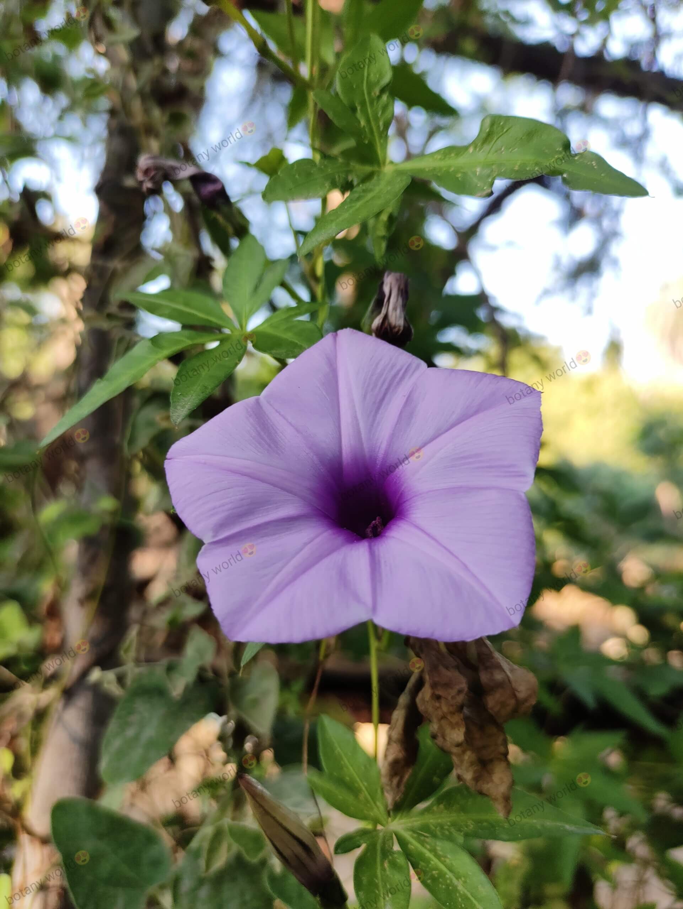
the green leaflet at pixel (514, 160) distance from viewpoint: 0.165 m.
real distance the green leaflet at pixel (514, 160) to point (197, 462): 0.089 m.
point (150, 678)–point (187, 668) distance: 0.013 m.
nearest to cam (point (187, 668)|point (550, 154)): Point (550, 154).
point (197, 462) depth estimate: 0.154 m.
